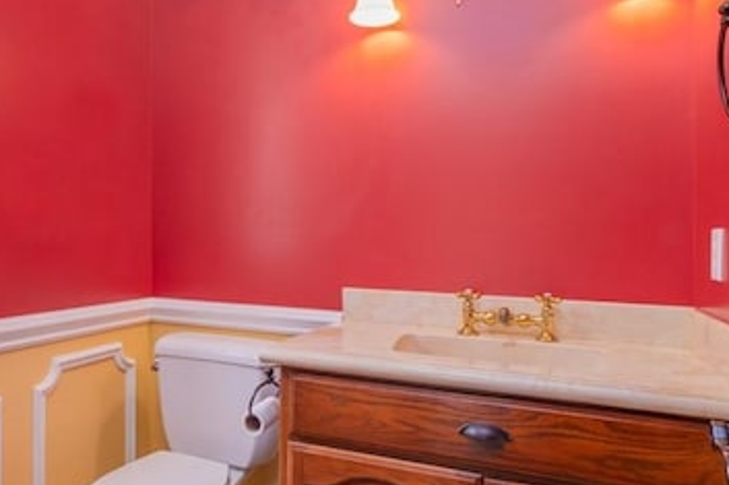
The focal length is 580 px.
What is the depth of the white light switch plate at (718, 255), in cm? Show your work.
Opposite edges: (718, 227), (718, 283)
True span ≈ 13.0 cm
Span in the image = 283 - 227 = 56 px
Distance = focal length * true span / span in the image = 580 * 13.0 / 56 = 134.6 cm
